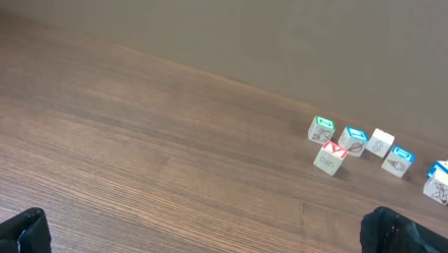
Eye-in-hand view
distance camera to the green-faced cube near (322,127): 19.5 in
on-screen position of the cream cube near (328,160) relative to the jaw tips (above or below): Above
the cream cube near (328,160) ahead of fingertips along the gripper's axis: 11.5 in
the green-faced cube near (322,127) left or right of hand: Right
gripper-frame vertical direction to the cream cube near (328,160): Down
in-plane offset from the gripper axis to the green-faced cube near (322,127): 6.5 in right / 6.7 in down
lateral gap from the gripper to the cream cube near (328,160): 6.1 in right
